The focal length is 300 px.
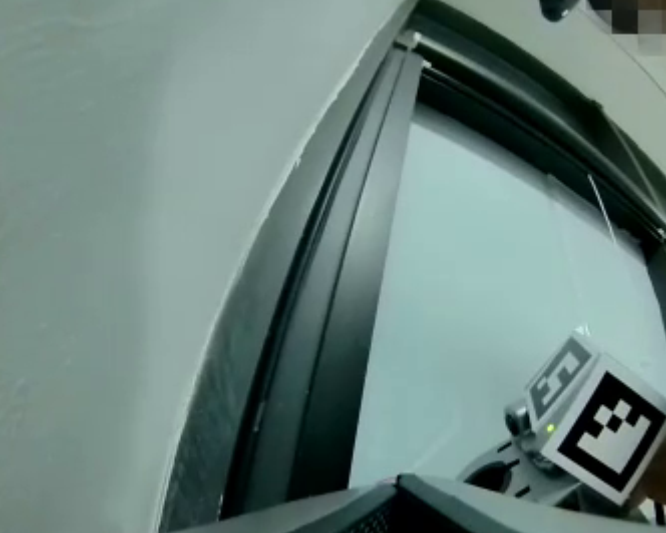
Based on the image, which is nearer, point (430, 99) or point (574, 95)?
point (430, 99)

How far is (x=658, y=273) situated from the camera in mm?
534

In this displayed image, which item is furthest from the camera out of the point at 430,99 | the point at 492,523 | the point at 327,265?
the point at 430,99

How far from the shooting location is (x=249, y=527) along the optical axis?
62 mm

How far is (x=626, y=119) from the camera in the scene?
1054 millimetres

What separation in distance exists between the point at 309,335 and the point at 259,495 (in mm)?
107

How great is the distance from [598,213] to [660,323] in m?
0.328

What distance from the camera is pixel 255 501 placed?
0.463ft

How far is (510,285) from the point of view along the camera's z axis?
384 mm

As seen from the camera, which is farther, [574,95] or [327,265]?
[574,95]

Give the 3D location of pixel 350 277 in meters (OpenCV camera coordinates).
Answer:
(0.012, 0.008, 0.226)

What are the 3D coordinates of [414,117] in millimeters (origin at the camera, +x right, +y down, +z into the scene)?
(144, -292, 561)

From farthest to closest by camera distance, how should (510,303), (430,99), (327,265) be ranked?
(430,99) → (510,303) → (327,265)

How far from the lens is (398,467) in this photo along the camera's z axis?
8.91 inches

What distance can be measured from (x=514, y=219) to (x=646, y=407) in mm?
437

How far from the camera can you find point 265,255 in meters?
0.210

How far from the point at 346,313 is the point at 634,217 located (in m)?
0.871

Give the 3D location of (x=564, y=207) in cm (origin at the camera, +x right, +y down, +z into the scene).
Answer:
(49.9, -15.7, 56.0)

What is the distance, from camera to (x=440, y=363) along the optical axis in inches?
11.58

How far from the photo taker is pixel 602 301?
432 mm

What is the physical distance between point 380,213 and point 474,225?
0.783 ft

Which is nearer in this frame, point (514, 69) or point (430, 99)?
point (430, 99)

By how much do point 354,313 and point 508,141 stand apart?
594 mm
